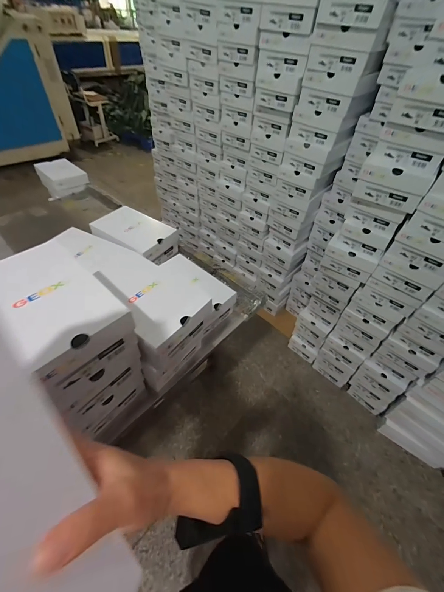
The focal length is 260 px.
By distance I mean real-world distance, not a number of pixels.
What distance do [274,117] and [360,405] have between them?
1.446 metres

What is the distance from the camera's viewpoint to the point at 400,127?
72.2 cm

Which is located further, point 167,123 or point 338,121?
point 167,123

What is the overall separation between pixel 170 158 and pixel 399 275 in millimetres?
1459

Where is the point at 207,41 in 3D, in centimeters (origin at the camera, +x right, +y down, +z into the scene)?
(-5.9, -105.8, 108.0)

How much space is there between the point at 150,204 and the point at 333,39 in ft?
7.181

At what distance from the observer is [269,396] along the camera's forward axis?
55.75 inches

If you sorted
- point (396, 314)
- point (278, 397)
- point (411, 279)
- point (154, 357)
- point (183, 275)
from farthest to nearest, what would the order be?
point (278, 397)
point (396, 314)
point (411, 279)
point (183, 275)
point (154, 357)

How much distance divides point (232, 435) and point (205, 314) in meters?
0.906

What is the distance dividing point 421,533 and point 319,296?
3.414ft

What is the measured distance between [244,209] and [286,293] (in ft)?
2.002

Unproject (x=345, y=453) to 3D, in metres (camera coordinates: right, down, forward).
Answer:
(0.590, 0.755, 1.242)

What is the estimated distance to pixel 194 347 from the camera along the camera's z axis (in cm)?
72.9

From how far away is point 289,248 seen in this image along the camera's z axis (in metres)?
1.423

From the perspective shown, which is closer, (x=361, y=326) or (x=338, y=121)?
(x=338, y=121)

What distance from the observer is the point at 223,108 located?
1220mm

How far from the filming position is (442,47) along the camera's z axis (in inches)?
23.31

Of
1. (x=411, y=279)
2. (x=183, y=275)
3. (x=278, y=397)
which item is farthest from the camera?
(x=278, y=397)

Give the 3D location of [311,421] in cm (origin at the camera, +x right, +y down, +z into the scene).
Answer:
(45.9, 64.3, 133.3)

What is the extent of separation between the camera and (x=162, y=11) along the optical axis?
3.704ft

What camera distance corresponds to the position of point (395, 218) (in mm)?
865

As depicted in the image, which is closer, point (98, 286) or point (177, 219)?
point (98, 286)

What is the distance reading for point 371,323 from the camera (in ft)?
3.641
